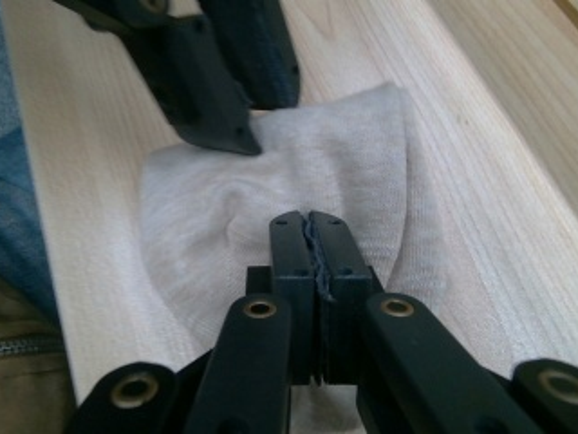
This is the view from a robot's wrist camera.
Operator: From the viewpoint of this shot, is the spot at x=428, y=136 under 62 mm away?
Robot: no
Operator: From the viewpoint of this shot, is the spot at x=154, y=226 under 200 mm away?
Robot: yes
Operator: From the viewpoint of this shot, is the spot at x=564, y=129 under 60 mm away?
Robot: no
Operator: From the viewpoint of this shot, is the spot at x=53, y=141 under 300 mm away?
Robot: yes
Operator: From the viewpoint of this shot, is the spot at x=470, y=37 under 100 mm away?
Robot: no
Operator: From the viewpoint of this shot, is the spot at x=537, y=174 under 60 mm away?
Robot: no
